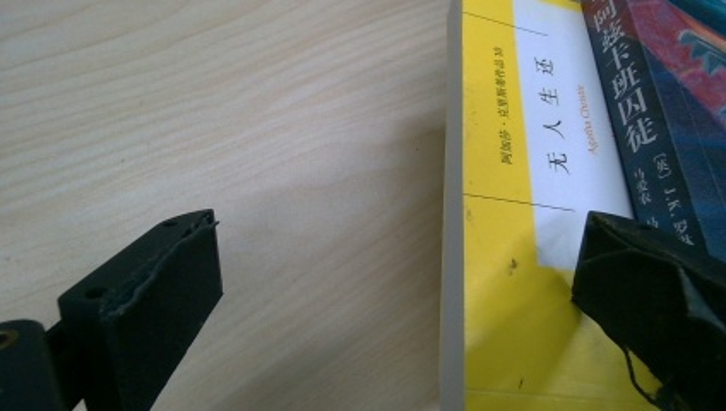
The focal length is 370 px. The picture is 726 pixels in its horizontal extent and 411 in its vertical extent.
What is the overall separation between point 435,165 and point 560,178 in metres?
0.061

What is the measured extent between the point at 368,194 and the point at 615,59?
105 millimetres

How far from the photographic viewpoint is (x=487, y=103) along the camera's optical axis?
0.121 meters

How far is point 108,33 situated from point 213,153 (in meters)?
0.075

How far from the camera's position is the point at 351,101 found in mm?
172

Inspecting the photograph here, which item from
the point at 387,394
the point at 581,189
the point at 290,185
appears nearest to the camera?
the point at 581,189

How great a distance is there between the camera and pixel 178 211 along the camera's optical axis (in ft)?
0.452

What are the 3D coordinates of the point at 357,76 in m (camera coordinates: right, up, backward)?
(-0.002, 0.062, -0.179)

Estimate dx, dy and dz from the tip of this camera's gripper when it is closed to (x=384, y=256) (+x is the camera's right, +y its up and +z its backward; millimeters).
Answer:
(-1, -12, -34)

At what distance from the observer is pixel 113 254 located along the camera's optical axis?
128 mm

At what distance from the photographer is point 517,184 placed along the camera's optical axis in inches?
4.28

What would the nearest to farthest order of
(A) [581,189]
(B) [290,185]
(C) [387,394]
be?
(A) [581,189] → (C) [387,394] → (B) [290,185]

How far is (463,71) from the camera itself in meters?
0.123

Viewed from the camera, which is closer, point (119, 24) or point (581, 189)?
point (581, 189)

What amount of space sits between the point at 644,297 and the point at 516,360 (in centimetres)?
2.8

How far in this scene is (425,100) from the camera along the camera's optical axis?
182 mm

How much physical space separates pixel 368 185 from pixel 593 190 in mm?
82

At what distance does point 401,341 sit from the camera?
0.136m

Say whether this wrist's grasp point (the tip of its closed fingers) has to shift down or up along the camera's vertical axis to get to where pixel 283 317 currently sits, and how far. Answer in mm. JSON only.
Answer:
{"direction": "down", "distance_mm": 32}

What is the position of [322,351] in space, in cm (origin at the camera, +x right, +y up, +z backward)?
(-1.4, -5.1, -12.9)

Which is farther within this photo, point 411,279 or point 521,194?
point 411,279

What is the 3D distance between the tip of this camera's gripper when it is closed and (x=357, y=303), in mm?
40

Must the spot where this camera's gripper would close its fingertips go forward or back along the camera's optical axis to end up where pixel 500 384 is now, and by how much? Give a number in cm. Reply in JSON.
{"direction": "back", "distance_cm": 2.6}

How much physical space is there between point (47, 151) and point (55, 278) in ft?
0.161

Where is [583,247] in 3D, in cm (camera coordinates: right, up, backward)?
(5.1, -1.0, -8.6)

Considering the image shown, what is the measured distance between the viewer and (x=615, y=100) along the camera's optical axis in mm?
133

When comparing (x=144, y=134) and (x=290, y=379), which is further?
(x=144, y=134)
